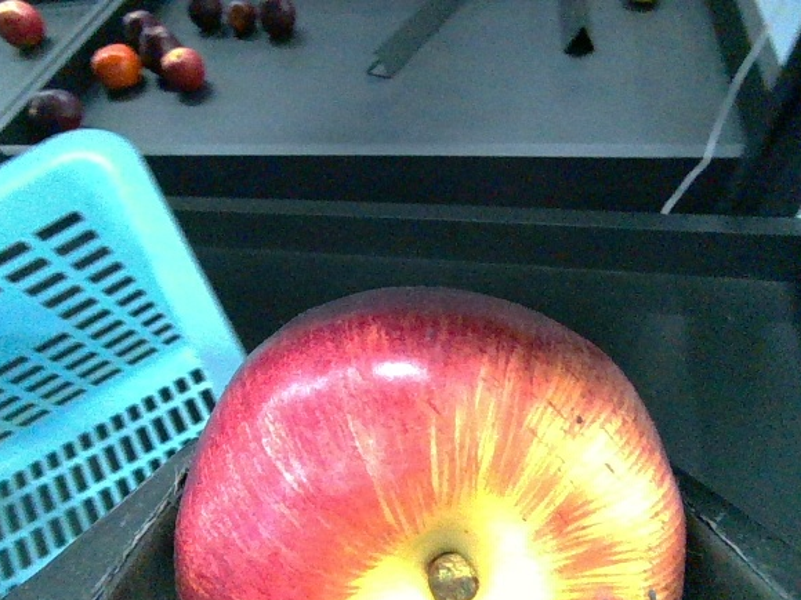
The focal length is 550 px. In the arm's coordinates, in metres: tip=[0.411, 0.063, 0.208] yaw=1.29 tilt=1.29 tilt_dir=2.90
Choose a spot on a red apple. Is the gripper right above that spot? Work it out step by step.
Red apple: pixel (434, 483)
Going straight down, the gripper lands at: (416, 460)
Offset right in the picture ≈ 0.003 m
Offset up in the picture ≈ -0.023 m
Picture right, in the arm's axes = (cos(yaw), sin(yaw)) = (cos(1.29), sin(1.29)) = (0.277, 0.961)
Picture up, in the arm's axes = (-sin(yaw), cos(yaw)) = (-0.961, 0.277)
Move = offset right × picture right + offset up × picture up = 0.003 × (0.277, 0.961) + (-0.023) × (-0.961, 0.277) = (0.023, -0.003) m
Target = tip + move = (0.411, 0.063) + (0.023, -0.003) = (0.434, 0.060) m
Distance to move = √(0.023² + (-0.003)²) = 0.023 m
Lined up (within 0.02 m)? 0.023 ≥ 0.02, so no
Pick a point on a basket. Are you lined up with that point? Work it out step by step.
Basket: pixel (42, 373)
Going straight down, the gripper lands at: (416, 460)
Offset right in the picture ≈ -0.247 m
Offset up in the picture ≈ 0.174 m
Picture right, in the arm's axes = (cos(yaw), sin(yaw)) = (cos(1.29), sin(1.29)) = (0.277, 0.961)
Picture up, in the arm's axes = (-sin(yaw), cos(yaw)) = (-0.961, 0.277)
Move = offset right × picture right + offset up × picture up = -0.247 × (0.277, 0.961) + 0.174 × (-0.961, 0.277) = (-0.236, -0.189) m
Target = tip + move = (0.411, 0.063) + (-0.236, -0.189) = (0.175, -0.126) m
Distance to move = √((-0.236)² + (-0.189)²) = 0.302 m
Lined up (within 0.02 m)? 0.302 ≥ 0.02, so no
